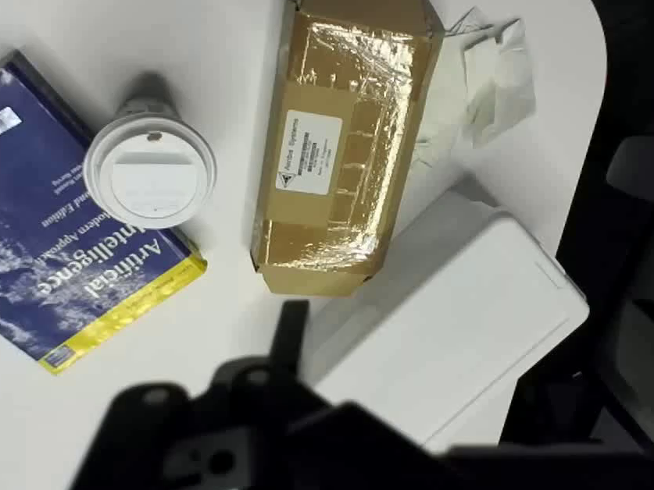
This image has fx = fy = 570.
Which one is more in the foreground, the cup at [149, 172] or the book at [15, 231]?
The cup is the nearer one.
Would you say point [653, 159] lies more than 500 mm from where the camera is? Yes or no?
Yes
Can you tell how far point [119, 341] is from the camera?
Estimated at 63.7 cm.
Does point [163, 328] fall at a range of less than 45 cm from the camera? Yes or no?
No
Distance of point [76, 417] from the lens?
About 66.7 cm from the camera.
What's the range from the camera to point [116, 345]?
It's roughly 63.8 cm from the lens.
